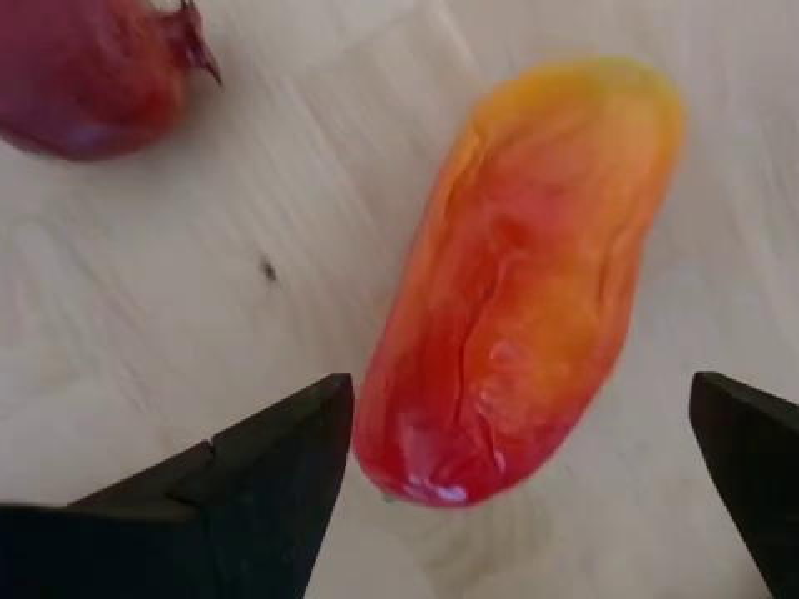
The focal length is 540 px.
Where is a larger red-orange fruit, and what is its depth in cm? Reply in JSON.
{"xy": [515, 283], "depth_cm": 12.5}
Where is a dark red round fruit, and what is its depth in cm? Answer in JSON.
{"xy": [77, 75], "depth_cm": 11.4}
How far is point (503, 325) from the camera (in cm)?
12.6
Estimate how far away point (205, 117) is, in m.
0.152
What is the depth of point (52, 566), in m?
0.040
